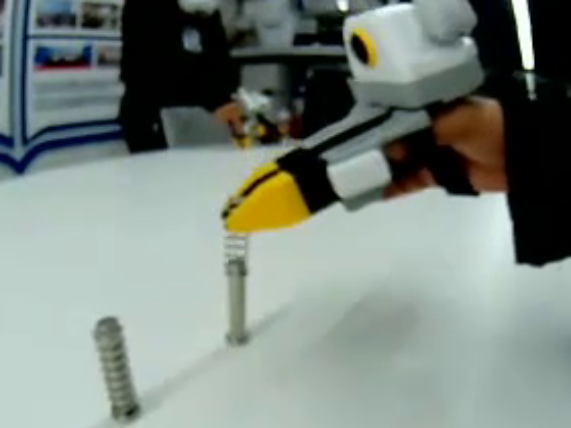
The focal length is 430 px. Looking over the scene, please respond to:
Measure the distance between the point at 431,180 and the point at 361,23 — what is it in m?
0.120

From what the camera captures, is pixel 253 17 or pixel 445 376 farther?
pixel 253 17

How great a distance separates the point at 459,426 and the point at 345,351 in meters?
0.096

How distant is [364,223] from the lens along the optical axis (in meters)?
0.595

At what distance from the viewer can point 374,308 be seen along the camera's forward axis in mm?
340

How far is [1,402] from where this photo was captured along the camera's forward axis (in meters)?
0.198

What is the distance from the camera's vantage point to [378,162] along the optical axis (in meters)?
0.232

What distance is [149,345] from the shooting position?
0.273m

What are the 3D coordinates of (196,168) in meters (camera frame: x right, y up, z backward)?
(-0.208, 0.111, -1.009)

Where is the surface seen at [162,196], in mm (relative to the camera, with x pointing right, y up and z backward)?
(-206, 33, -708)

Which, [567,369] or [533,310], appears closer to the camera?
[567,369]

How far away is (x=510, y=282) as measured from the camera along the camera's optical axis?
0.404 metres

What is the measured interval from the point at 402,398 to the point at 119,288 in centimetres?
25.6

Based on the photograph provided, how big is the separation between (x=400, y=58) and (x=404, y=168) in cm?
6.5

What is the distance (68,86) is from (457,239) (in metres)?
2.242

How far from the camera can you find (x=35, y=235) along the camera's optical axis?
1.642 ft

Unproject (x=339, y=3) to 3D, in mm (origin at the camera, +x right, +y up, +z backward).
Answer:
(510, 2136, -3969)

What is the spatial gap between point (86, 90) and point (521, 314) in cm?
244.1

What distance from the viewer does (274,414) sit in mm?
213

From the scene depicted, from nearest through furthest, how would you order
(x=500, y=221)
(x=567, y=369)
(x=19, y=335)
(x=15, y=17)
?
(x=567, y=369) < (x=19, y=335) < (x=500, y=221) < (x=15, y=17)

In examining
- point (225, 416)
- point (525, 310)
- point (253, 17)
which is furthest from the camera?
point (253, 17)

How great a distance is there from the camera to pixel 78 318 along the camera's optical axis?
0.301 m

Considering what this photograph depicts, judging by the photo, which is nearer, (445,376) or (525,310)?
(445,376)
